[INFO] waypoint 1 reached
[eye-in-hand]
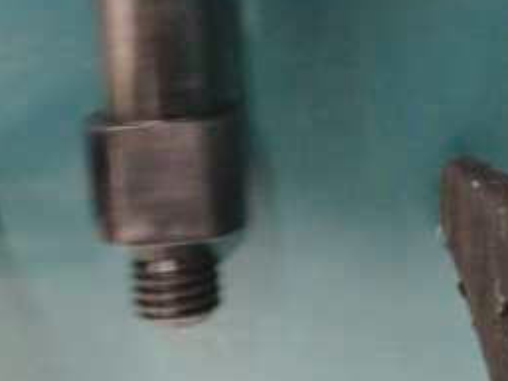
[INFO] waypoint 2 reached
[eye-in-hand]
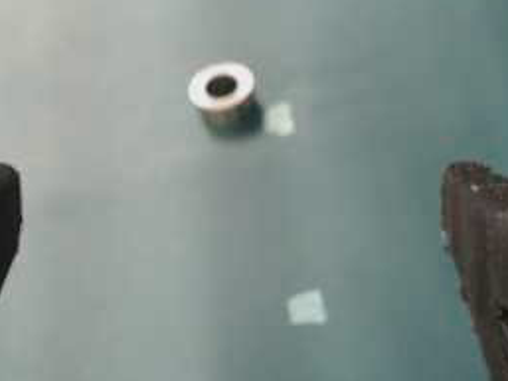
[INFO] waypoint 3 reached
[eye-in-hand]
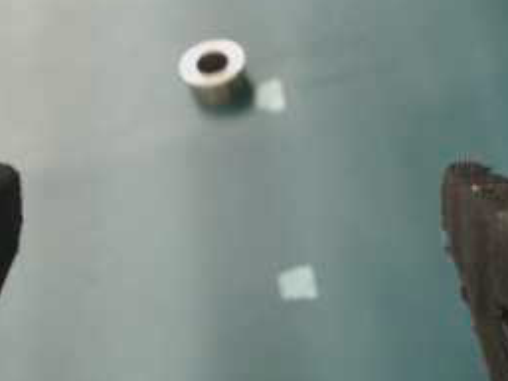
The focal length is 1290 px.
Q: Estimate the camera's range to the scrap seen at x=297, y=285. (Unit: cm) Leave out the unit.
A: 43.6
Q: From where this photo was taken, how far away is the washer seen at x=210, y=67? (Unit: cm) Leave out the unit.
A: 50.4
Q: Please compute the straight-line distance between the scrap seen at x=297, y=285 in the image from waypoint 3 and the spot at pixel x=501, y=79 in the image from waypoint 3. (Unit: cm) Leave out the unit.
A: 11.8
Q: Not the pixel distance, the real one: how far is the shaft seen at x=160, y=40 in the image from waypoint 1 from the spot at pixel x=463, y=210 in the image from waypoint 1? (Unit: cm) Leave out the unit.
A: 4.2
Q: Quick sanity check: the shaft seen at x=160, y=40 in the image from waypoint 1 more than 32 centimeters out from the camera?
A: No.
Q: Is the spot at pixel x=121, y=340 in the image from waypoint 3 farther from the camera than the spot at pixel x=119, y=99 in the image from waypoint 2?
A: No.
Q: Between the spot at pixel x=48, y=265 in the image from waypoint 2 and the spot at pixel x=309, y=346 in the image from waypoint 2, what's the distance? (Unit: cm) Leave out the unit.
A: 10.2
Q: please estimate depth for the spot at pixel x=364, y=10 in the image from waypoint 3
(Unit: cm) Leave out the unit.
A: 51.7
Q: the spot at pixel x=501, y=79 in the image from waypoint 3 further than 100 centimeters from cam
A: No.
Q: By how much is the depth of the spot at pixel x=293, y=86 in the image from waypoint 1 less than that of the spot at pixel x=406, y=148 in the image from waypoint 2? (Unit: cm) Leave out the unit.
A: 31.3
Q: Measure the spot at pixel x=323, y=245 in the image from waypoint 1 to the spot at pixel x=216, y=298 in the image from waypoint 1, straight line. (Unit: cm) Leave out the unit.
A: 1.8
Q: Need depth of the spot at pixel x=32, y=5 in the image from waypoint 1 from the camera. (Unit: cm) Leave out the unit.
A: 15.9
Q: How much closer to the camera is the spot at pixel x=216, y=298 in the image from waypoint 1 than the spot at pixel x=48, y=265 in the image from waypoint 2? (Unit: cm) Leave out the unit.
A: 30.3
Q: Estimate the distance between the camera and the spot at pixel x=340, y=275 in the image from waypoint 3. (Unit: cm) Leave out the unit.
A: 43.6
